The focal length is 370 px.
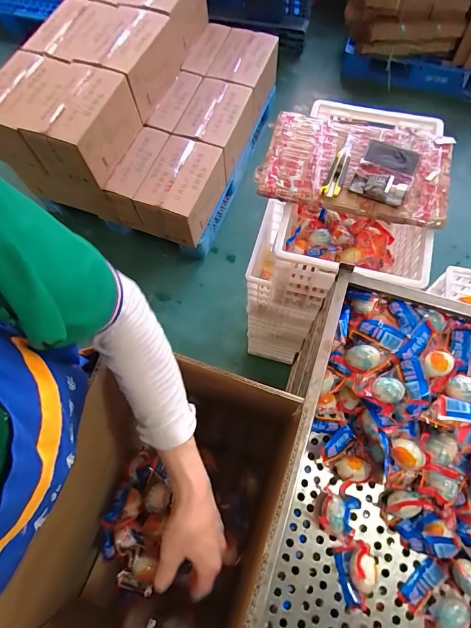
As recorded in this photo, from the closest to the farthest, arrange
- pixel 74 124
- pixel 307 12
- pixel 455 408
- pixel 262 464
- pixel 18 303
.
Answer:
pixel 18 303 → pixel 455 408 → pixel 262 464 → pixel 74 124 → pixel 307 12

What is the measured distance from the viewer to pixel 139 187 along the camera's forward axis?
1563 mm

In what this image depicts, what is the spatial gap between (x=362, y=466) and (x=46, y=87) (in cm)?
168.2

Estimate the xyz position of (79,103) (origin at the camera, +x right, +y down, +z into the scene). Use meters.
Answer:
(-0.586, -0.791, 1.374)

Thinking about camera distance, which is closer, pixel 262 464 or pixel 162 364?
pixel 162 364

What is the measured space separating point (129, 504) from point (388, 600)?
442mm

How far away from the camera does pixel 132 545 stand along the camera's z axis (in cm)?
61.5

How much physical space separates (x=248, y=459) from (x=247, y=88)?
1741 millimetres

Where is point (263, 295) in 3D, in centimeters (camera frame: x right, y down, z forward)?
(8.8, -5.8, 113.8)

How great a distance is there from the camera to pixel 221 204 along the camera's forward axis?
1.910 m

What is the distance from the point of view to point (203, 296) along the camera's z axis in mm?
1769

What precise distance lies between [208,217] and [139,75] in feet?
2.209

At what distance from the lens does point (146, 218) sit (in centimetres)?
165.3

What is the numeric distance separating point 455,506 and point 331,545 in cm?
20.4

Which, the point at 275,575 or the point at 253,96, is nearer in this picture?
the point at 275,575

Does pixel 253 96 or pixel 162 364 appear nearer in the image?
pixel 162 364

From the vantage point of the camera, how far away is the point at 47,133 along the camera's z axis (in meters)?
1.380

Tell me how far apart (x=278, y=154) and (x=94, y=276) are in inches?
24.38

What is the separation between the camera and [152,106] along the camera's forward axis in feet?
5.568

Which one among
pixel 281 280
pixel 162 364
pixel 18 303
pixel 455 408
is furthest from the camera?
pixel 281 280

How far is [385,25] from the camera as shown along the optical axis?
193.9 cm

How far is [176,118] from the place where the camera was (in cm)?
174.4

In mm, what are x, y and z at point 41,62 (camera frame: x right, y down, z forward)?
(-743, -964, 1403)
